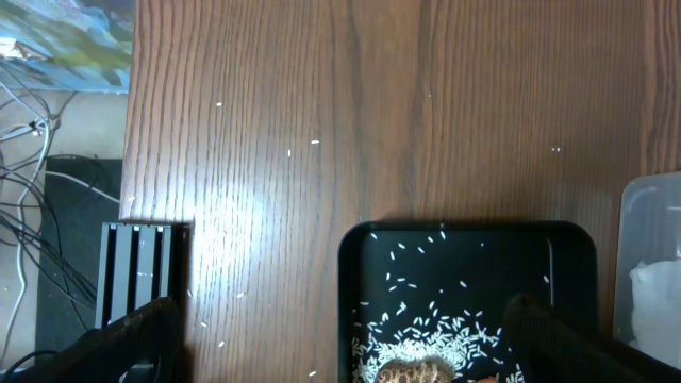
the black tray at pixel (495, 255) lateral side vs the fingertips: right
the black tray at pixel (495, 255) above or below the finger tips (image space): above
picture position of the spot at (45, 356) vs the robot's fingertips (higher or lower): lower
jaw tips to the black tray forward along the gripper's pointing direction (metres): 0.164
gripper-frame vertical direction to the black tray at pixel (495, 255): down
